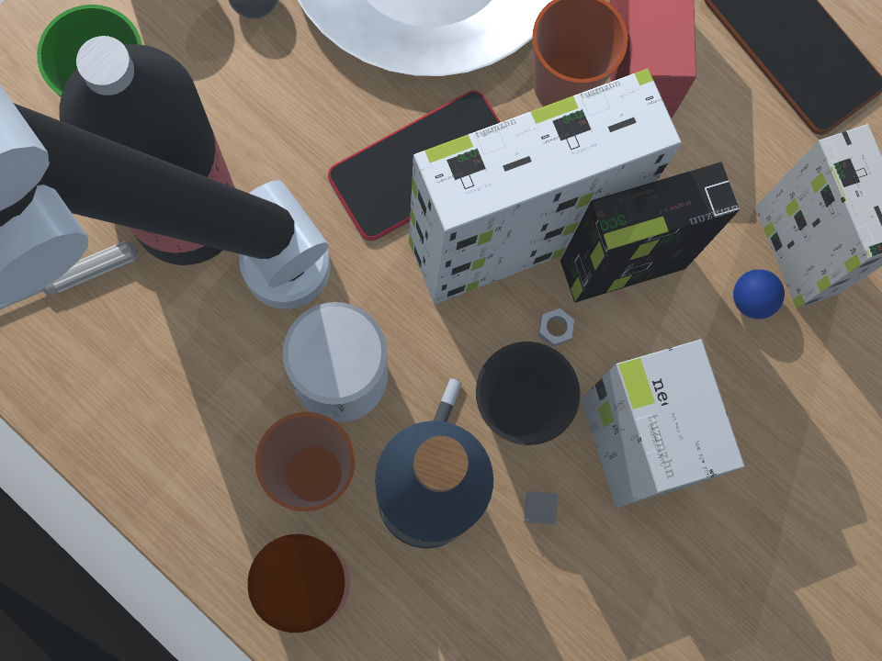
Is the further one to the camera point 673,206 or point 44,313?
point 44,313

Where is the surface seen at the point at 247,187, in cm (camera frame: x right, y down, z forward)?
(-15.7, -11.6, 106.5)

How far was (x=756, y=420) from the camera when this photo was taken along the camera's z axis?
1.044 m

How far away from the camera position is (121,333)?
3.408 ft

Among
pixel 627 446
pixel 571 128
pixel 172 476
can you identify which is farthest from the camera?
pixel 172 476

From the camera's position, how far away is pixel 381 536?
39.99 inches

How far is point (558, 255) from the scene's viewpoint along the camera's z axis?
105.7cm

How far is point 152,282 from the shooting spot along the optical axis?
3.437 feet

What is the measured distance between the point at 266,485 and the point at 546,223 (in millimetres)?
269

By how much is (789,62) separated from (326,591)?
1.908ft

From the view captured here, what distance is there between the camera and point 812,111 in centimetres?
108.7

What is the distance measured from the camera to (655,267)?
3.330 feet

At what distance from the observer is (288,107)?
108.0 cm

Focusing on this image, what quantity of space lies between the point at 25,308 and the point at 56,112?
0.165m

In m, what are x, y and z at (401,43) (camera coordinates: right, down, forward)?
(-0.033, -0.236, 1.082)

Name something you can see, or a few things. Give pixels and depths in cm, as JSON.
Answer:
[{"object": "box", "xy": [532, 182], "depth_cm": 84.5}]

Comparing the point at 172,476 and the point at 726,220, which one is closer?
the point at 726,220

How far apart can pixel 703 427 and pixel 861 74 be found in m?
0.397
